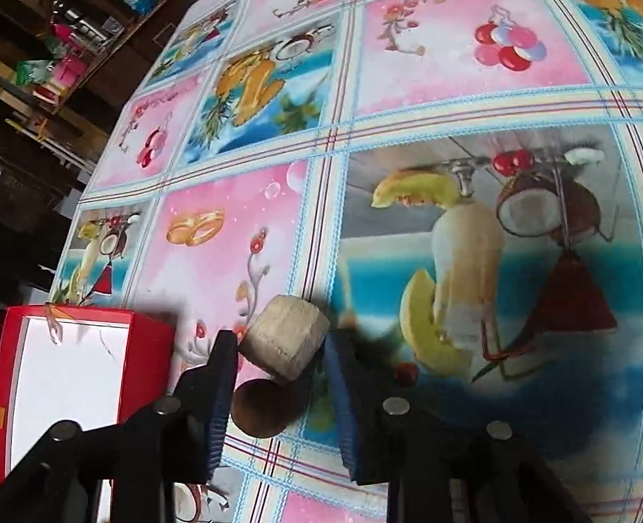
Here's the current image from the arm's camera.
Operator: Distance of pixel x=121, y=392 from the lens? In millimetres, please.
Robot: ~136 millimetres
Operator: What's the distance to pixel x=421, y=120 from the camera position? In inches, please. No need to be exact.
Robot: ~6 inches
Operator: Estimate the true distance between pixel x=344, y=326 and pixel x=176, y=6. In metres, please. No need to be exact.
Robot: ~1.37 metres
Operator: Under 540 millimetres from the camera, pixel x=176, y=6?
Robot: no
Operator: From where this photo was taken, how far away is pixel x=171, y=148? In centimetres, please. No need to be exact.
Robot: ~26 centimetres
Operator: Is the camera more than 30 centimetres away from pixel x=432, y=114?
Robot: no
